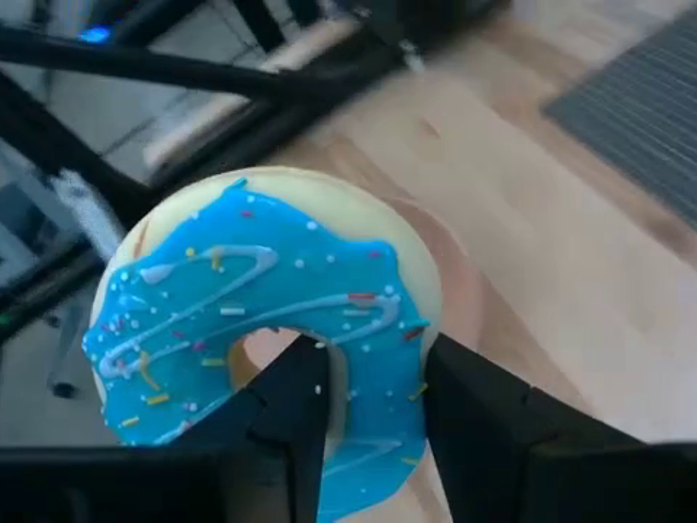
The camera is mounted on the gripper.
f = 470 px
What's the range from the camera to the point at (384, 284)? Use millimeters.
85 millimeters
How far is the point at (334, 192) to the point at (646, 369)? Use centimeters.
22.3 centimeters
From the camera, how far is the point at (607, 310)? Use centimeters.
26.1 centimeters
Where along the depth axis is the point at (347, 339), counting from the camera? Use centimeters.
8.8 centimeters
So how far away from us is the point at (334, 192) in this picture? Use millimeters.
86 millimeters
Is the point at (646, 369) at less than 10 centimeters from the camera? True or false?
false
